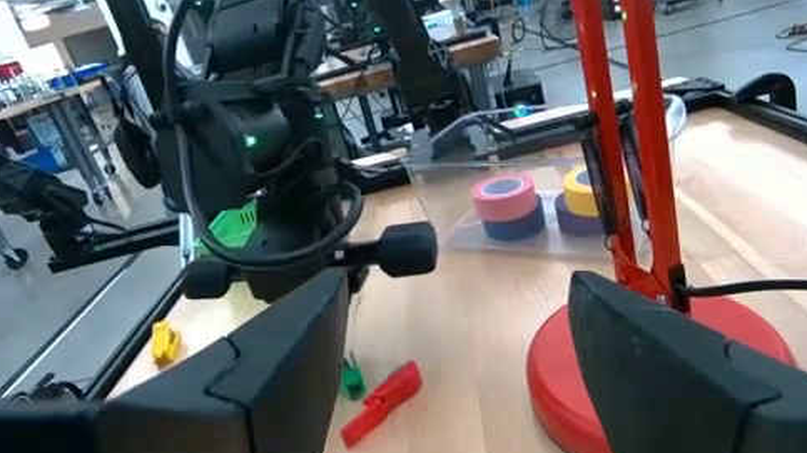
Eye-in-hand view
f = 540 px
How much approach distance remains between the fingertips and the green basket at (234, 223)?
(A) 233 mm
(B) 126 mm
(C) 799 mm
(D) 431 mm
(A)

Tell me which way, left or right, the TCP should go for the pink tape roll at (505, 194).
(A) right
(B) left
(A)

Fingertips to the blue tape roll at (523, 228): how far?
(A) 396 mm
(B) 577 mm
(A)

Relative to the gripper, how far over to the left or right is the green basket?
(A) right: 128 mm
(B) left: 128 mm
(B)

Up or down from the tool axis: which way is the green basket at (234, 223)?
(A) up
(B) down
(B)

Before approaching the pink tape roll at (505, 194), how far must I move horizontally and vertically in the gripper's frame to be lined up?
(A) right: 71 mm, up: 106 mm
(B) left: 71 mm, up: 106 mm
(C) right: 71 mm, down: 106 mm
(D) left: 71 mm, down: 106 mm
(C)

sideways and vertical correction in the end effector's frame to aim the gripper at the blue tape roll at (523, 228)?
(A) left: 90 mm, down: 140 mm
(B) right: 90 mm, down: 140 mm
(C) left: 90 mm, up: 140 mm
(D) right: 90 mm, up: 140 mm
(B)

